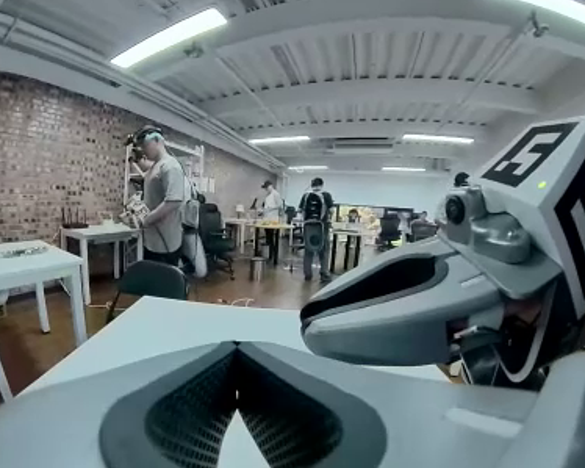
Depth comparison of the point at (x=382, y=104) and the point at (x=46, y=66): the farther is the point at (x=382, y=104).
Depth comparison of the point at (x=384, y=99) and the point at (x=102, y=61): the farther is the point at (x=384, y=99).
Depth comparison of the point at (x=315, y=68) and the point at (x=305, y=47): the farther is the point at (x=315, y=68).
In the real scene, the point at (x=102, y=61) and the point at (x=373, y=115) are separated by 15.1 feet, point to point.
